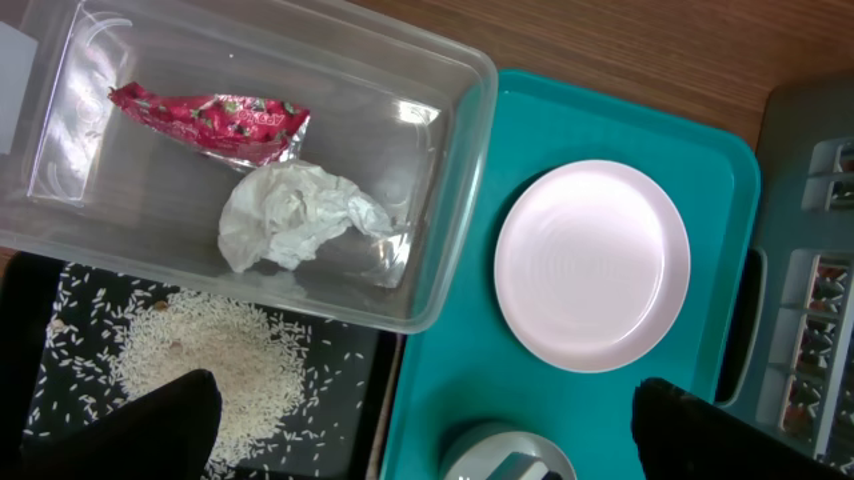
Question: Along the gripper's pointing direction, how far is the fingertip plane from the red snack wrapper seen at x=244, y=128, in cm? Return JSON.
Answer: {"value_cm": 25.9}

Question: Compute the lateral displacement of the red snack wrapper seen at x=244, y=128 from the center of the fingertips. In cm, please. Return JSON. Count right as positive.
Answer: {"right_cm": -13.9}

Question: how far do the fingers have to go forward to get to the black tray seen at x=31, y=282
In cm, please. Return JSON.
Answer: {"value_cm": 20.2}

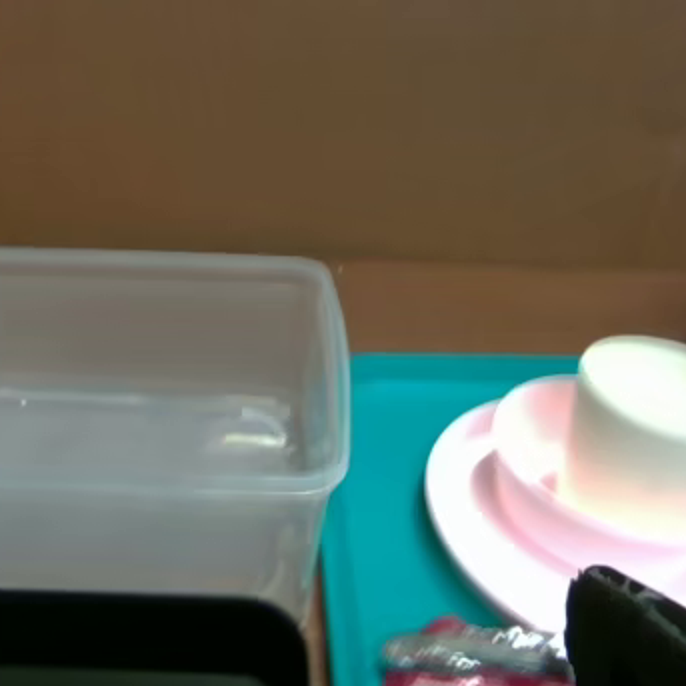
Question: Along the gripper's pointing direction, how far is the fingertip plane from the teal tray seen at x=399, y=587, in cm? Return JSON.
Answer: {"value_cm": 16.2}

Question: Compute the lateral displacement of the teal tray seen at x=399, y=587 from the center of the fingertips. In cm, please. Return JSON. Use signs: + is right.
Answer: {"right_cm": 6.7}

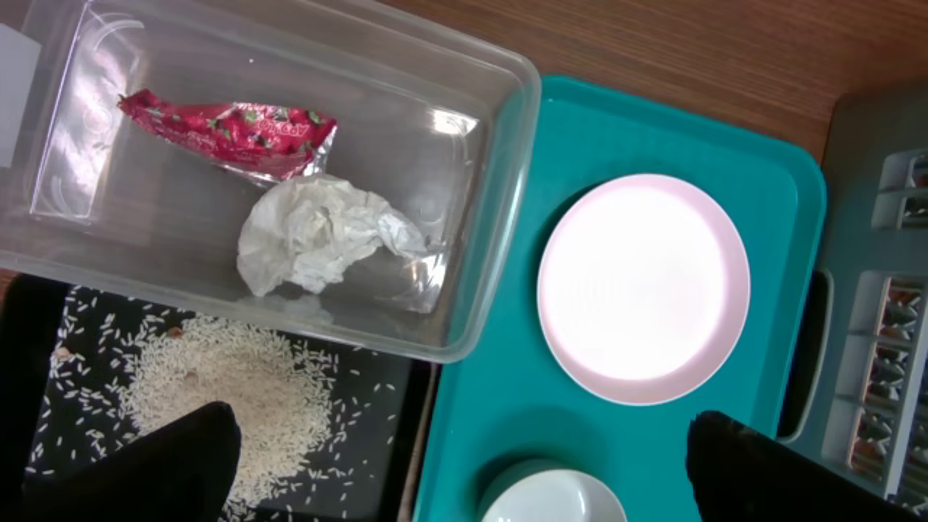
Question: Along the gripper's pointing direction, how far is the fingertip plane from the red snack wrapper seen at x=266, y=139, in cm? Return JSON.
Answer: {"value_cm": 25.9}

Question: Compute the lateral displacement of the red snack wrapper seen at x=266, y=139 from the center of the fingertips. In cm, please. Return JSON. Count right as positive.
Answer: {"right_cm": -13.9}

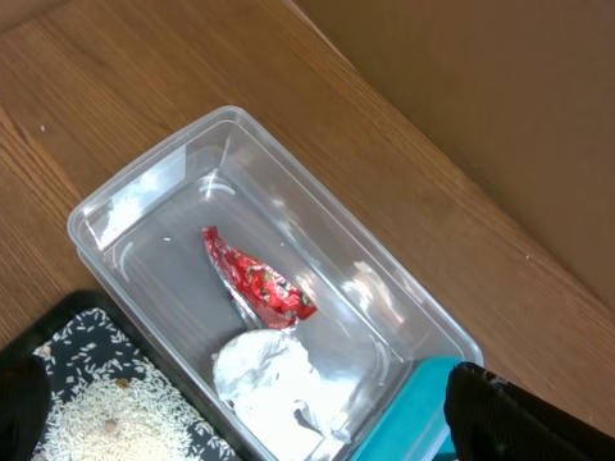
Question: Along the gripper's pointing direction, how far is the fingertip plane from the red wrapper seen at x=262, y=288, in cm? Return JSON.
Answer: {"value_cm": 26.7}

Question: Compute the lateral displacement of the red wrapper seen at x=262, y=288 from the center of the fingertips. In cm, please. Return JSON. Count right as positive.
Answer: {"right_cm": 1.2}

